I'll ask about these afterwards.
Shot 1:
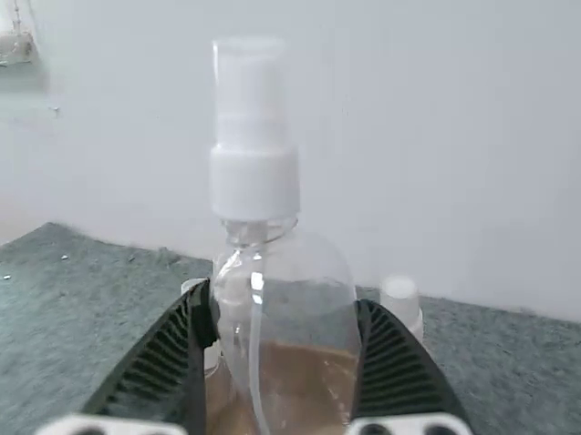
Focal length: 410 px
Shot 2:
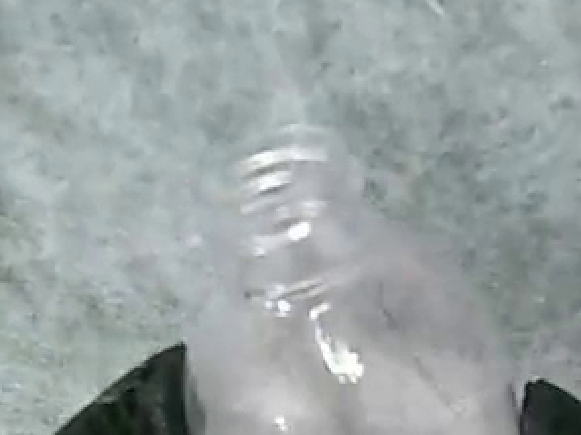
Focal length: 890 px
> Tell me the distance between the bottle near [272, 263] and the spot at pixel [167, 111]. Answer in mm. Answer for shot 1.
386
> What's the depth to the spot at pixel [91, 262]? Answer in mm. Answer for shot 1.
546
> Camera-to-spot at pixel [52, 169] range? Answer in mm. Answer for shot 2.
130
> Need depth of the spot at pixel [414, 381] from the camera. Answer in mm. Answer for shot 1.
84
